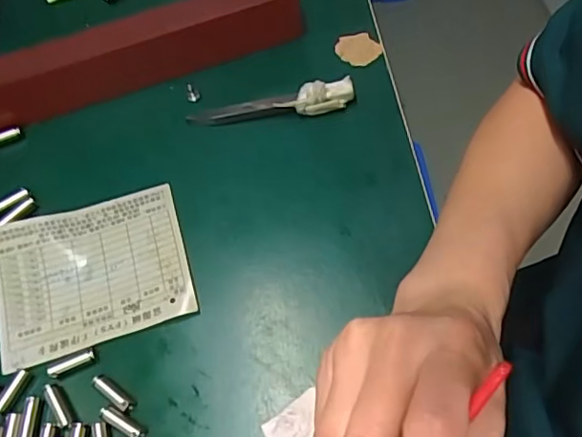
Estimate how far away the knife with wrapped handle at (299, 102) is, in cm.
35.0
